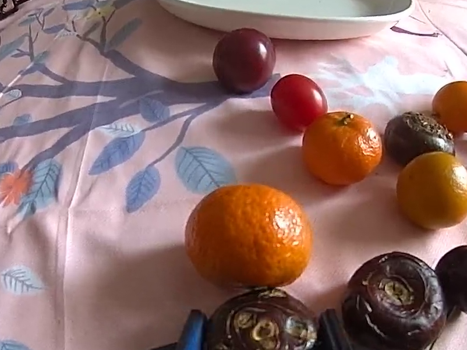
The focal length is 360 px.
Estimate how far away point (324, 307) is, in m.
0.14
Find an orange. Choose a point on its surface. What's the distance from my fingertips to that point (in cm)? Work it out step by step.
Where the fingertips would meet: at (261, 320), depth: about 13.1 cm
Orange: at (250, 234), depth: about 10.9 cm
Ahead = object depth - fingertip depth = 10.9 - 13.1 = -2.2 cm
Right of the fingertips: about -0.3 cm
Down from the fingertips: about -3.3 cm
Straight-line distance = sqrt(ahead^2 + right^2 + down^2) = sqrt((-2.2)^2 + (-0.3)^2 + (-3.3)^2) = 4.0 cm
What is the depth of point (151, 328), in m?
0.13
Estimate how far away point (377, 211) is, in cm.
16.6
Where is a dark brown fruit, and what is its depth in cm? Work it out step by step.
Pixel: (262, 334)
Opposite edges: (206, 347), (313, 347)
Apparent span = 313 - 206 = 107 px
Actual span: about 3.3 cm
Depth = focal length * actual span / apparent span = 360 * 3.3 / 107 = 11.1 cm
